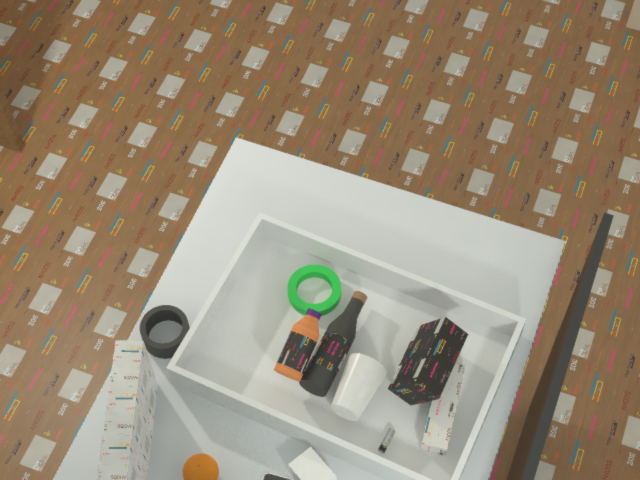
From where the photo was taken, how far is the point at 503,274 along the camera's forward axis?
233.7 centimetres

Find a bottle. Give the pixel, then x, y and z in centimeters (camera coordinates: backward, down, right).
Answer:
(333, 348), at (-218.2, 21.5, 2.7)

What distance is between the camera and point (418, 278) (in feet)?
7.377

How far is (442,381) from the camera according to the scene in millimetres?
2104

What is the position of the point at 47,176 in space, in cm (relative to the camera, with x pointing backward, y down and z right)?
(-357.8, -20.7, -88.7)

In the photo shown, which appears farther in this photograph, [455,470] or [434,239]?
[434,239]

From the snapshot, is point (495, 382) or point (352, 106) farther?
point (352, 106)

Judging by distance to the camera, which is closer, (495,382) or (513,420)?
(495,382)

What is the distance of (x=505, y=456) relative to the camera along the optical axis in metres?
3.064

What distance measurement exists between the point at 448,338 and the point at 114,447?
0.667 metres

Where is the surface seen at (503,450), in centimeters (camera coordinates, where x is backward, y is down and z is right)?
(-307.3, 58.9, 51.3)

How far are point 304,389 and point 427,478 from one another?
0.320 metres

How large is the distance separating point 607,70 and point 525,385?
4.061 ft

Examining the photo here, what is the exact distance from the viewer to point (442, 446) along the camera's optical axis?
2096 millimetres

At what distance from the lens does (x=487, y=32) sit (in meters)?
3.878

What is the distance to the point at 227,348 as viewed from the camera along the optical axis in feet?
7.384

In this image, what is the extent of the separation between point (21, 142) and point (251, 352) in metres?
1.693

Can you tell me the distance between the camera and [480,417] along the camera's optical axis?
2.089 m
